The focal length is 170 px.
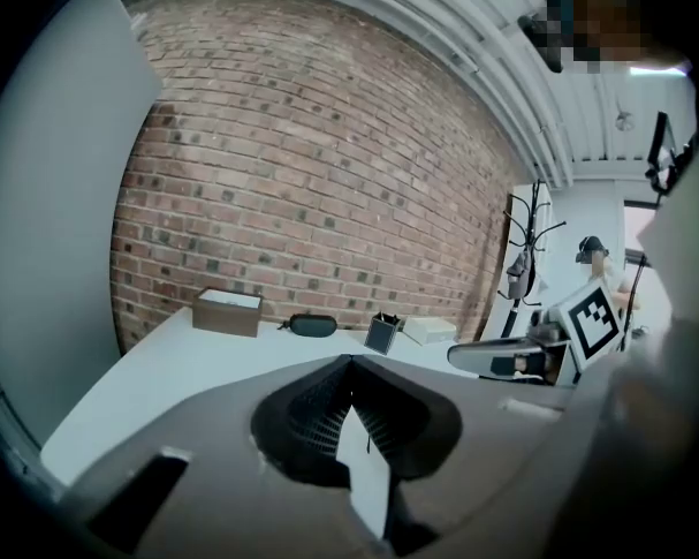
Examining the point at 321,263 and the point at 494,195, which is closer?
the point at 321,263

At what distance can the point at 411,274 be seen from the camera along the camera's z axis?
0.810m

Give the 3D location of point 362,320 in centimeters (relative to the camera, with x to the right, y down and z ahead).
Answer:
(5.6, 18.5, 76.1)

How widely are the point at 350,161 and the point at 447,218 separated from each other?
592 mm

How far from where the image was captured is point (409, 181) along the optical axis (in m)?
0.694

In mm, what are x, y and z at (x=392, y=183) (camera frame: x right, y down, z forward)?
(181, -406, 667)

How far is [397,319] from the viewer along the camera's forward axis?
24.84 inches

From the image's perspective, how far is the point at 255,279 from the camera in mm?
562

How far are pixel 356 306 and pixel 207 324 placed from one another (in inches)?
21.28

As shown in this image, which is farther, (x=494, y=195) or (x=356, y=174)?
(x=494, y=195)

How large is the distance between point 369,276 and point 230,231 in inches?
21.41

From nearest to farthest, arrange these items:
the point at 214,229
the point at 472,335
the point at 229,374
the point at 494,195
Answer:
the point at 229,374 < the point at 214,229 < the point at 494,195 < the point at 472,335

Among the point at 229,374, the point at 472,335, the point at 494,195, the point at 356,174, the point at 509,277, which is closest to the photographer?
the point at 229,374

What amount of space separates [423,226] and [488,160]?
2.956 ft

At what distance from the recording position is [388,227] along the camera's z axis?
2.320 feet

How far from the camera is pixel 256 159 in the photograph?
1.531ft

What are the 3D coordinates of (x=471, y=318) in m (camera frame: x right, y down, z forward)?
(0.915, 0.304, 1.140)

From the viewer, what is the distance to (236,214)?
491 millimetres

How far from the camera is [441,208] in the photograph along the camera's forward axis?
0.799m

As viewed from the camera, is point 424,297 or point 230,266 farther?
point 424,297

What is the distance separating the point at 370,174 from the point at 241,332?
724 mm

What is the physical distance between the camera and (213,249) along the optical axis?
0.487 metres

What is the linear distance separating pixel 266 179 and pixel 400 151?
0.574 meters
